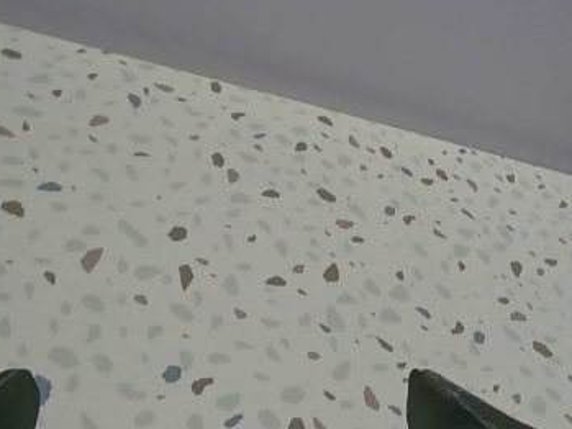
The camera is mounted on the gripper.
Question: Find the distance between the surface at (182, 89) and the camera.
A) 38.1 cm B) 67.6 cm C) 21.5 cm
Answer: B

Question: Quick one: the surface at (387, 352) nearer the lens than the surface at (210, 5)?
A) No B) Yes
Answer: B

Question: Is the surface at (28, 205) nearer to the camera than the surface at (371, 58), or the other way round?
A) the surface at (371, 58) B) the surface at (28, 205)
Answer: B

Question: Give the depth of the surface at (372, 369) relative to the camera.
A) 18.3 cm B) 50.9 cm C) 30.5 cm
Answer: B

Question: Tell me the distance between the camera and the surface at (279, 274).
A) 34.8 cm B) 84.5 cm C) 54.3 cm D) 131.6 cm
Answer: C

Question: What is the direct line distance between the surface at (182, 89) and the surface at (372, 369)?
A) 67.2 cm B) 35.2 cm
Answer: B

